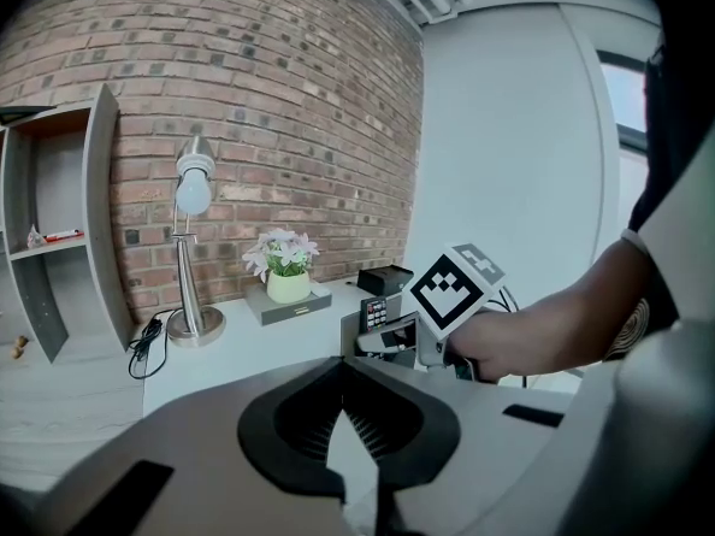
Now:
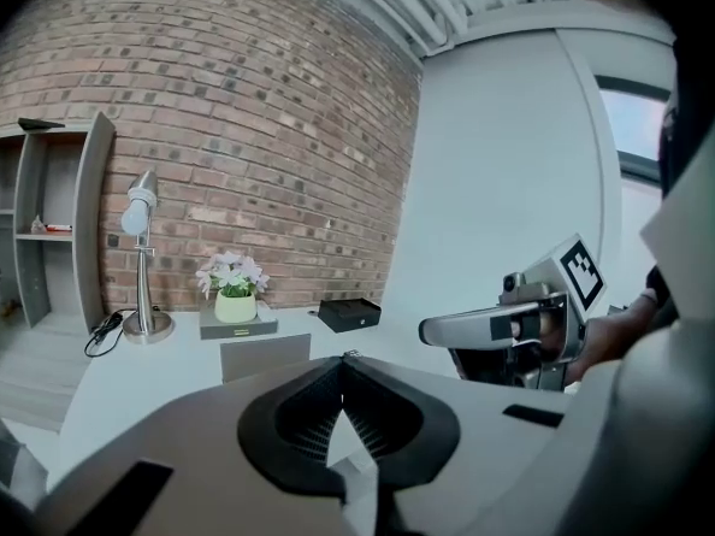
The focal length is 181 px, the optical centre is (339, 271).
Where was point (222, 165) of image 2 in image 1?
[251, 138]
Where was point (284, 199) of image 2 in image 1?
[316, 171]
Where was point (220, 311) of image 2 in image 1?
[275, 292]
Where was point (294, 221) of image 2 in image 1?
[326, 193]
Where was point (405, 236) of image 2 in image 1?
[421, 202]
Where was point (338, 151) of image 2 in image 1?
[360, 119]
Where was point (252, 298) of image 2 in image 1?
[305, 274]
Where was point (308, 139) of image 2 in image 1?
[333, 107]
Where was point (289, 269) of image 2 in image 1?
[325, 242]
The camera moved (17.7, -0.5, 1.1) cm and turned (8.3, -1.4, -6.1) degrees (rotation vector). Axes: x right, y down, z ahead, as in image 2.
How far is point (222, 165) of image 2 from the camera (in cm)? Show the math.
Same point in image 1: (251, 138)
Lens distortion: too large to triangulate
Depth by eye ≈ 49.1 cm
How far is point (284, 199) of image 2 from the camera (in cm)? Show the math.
Same point in image 1: (316, 171)
Lens distortion: too large to triangulate
Depth by eye ≈ 65.8 cm
